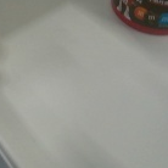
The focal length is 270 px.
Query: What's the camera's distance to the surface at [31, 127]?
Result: 0.154 metres.
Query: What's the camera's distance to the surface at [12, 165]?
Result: 0.121 metres.
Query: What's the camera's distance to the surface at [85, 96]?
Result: 0.169 metres.
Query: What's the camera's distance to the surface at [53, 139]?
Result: 0.152 metres.
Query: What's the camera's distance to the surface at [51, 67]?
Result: 0.178 metres.
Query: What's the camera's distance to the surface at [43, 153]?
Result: 0.145 metres.
